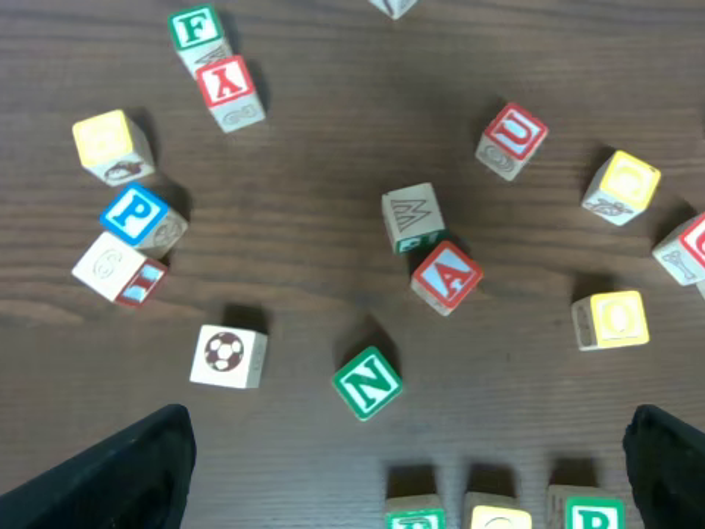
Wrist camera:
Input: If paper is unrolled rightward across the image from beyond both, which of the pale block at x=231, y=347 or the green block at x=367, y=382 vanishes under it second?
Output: The green block.
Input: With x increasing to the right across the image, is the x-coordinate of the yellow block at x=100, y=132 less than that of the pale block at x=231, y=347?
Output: Yes.
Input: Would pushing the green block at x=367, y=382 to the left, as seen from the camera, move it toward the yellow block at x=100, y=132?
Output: Yes.
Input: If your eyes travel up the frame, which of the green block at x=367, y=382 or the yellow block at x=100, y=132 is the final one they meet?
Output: The yellow block.
